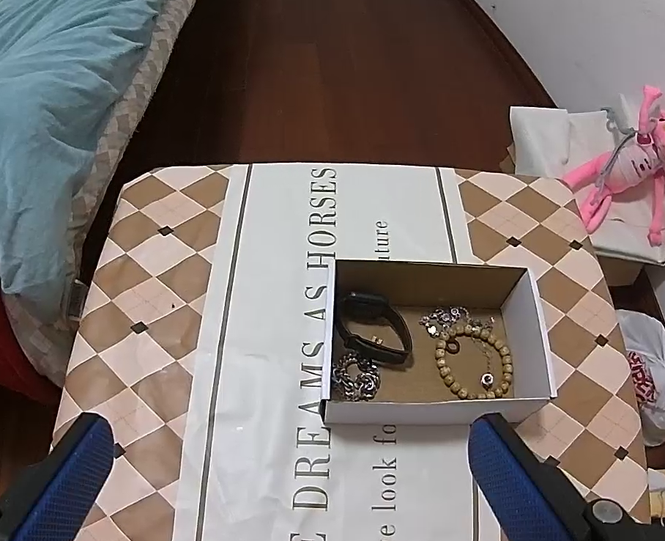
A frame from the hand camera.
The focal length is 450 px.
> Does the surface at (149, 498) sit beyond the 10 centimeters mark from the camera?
yes
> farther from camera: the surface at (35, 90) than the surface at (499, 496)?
yes
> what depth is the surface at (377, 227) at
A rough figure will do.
roughly 48 centimeters
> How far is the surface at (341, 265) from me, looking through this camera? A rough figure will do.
roughly 37 centimeters
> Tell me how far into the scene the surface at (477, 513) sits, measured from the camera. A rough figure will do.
roughly 32 centimeters
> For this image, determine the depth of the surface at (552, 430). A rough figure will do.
roughly 36 centimeters
